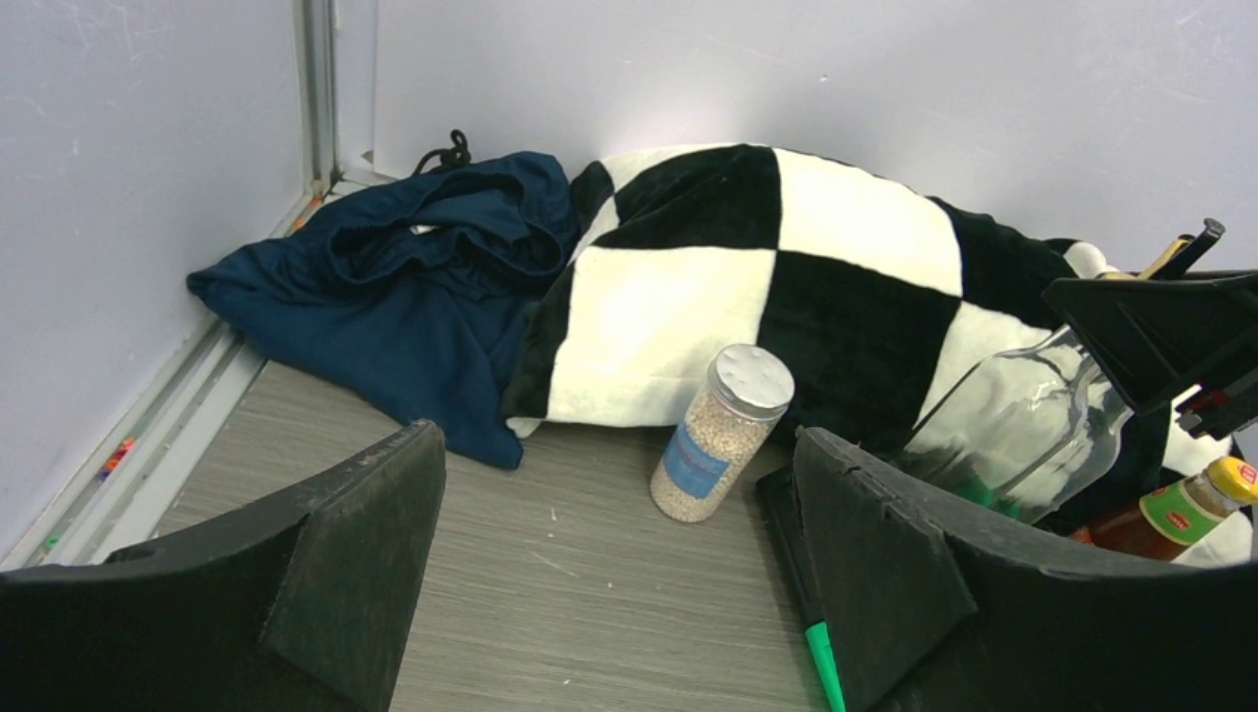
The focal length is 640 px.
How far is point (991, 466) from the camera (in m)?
0.459
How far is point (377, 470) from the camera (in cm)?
11.0
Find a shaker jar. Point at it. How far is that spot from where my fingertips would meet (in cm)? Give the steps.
Where the fingertips would meet: at (617, 436), depth ≈ 14.9 cm
Shaker jar: at (745, 393), depth ≈ 41.3 cm
Ahead = object depth − fingertip depth = 41.3 − 14.9 = 26.4 cm
Right of the fingertips ≈ 7.8 cm
Down from the fingertips ≈ 0.4 cm
Straight-line distance = √(ahead² + right² + down²) = √(26.4² + 7.8² + 0.4²) = 27.5 cm
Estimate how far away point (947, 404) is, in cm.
51.0
